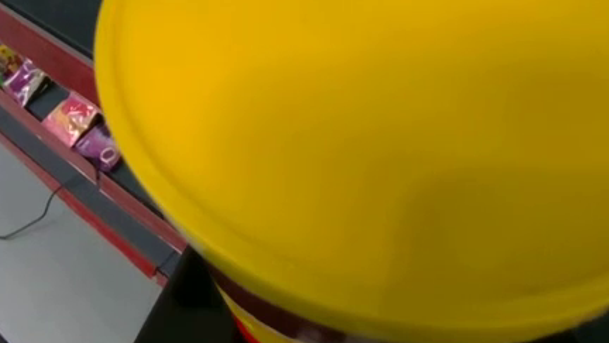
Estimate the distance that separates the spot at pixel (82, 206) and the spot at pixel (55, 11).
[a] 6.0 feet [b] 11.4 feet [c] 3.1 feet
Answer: c
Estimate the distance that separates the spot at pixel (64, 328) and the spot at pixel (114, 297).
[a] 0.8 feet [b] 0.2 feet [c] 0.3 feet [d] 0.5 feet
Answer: d
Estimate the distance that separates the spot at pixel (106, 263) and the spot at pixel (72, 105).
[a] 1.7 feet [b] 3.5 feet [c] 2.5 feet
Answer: a
